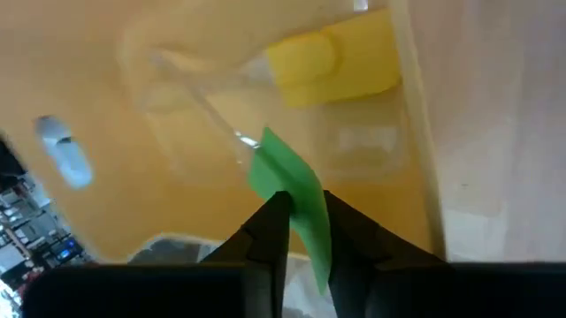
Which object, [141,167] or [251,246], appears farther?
[141,167]

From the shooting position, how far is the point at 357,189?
0.504 ft

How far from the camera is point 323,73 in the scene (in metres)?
0.13

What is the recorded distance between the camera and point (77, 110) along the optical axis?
16.2 cm

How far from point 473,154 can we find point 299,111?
82 mm

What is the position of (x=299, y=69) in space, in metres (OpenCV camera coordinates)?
(0.008, -0.044, 0.139)

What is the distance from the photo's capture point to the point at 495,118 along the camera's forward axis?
108 mm

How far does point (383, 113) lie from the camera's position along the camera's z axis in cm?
12.6

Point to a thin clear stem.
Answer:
(221,124)

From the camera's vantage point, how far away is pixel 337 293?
84mm

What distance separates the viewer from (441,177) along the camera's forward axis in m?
0.13

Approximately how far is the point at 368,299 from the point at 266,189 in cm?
6.5

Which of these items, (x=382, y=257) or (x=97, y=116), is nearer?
(x=382, y=257)

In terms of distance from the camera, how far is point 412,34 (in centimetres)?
10.9

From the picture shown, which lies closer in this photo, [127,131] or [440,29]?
[440,29]

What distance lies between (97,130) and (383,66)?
16.1 centimetres

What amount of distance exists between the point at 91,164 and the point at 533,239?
22.6 cm

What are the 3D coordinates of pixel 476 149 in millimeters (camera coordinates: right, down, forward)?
(80, -4, 118)
